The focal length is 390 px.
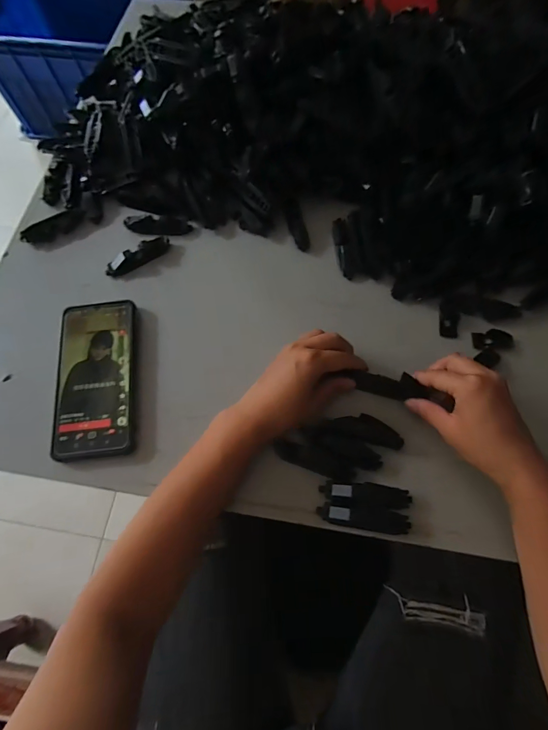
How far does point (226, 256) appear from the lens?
0.469 meters

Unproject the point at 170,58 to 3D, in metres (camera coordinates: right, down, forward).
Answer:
(-0.127, -0.375, 0.480)

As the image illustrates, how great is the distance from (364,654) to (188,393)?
0.353 metres

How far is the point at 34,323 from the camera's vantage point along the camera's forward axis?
43.3 cm

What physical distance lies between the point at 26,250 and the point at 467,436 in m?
0.526

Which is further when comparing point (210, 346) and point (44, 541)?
point (44, 541)

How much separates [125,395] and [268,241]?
24.3cm

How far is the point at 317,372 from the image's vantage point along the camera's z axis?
0.360m

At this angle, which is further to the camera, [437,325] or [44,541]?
[44,541]

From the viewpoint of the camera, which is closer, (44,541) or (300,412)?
(300,412)

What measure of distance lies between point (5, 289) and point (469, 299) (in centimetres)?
52.9

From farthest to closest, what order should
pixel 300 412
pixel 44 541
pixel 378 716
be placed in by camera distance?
pixel 44 541 → pixel 378 716 → pixel 300 412

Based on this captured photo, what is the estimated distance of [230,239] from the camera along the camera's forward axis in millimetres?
479

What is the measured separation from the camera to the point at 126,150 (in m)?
0.483

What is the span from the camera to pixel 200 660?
1.368 ft

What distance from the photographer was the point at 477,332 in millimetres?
427

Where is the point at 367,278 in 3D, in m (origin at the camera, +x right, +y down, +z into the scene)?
(0.108, -0.100, 0.453)

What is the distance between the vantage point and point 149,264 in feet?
1.544

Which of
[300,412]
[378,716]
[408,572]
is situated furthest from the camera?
[408,572]

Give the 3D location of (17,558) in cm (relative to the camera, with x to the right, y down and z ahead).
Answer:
(-66.1, 49.9, 101.1)

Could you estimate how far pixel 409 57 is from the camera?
413mm

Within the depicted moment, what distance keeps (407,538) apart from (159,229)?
1.419ft

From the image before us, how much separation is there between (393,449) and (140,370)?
271 millimetres
